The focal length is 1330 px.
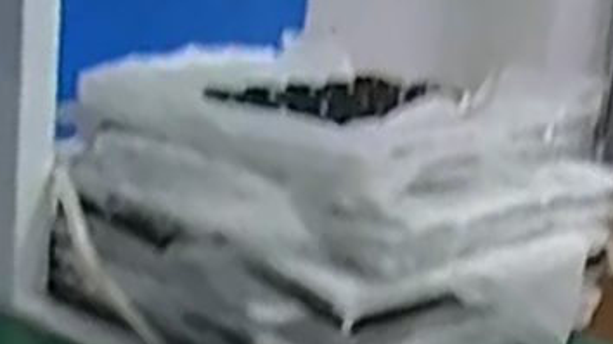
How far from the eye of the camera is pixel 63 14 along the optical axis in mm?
964

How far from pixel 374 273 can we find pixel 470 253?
10.1 centimetres

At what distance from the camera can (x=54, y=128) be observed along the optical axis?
0.99m

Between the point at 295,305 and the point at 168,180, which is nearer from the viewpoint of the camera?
the point at 295,305

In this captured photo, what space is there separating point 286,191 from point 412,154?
8.8 cm

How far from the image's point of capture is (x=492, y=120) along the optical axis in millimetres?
987

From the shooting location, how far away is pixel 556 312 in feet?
3.29

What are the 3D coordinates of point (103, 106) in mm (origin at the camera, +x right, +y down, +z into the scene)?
(-158, -51, 1021)

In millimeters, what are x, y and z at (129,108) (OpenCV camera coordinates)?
(-135, -49, 1001)

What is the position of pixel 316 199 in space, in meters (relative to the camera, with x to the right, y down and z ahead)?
(0.006, 0.019, 0.903)

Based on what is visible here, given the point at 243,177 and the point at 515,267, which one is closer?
the point at 243,177

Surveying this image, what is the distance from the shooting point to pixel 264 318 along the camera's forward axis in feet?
2.77

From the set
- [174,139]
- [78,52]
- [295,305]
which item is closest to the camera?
[295,305]

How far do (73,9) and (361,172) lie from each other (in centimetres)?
27.4

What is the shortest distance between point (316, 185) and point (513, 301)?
0.18 m

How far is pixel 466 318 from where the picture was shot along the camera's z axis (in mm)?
959

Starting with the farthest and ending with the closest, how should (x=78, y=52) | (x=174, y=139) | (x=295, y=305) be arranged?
(x=78, y=52) → (x=174, y=139) → (x=295, y=305)

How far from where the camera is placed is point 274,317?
845 millimetres

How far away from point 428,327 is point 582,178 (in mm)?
215

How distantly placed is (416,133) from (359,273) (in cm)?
10.0

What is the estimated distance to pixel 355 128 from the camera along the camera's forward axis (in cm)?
86.2

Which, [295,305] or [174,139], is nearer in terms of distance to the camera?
[295,305]

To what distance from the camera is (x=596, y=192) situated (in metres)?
1.05
